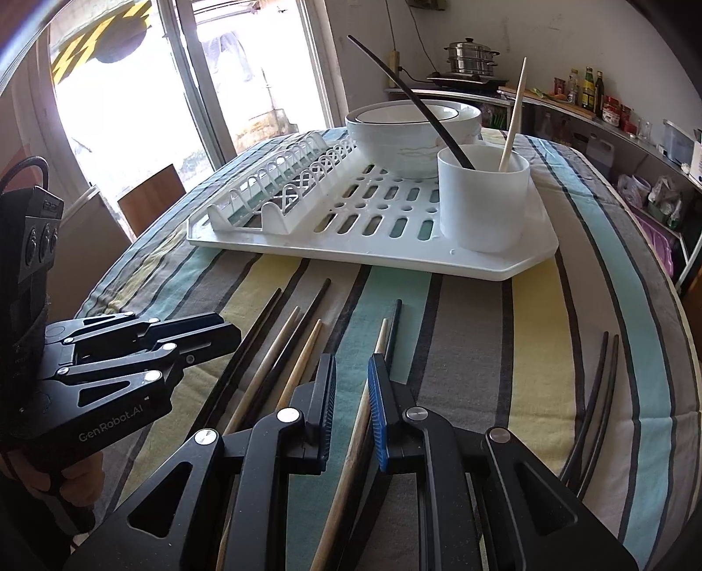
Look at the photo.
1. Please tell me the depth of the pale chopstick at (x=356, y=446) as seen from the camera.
The pale chopstick at (x=356, y=446) lies at roughly 11.6 cm from the camera.
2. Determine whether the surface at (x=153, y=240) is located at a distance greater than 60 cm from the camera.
No
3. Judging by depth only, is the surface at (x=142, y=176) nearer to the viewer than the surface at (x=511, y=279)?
No
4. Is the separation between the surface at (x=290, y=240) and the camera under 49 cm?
Yes
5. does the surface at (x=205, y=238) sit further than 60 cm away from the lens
No
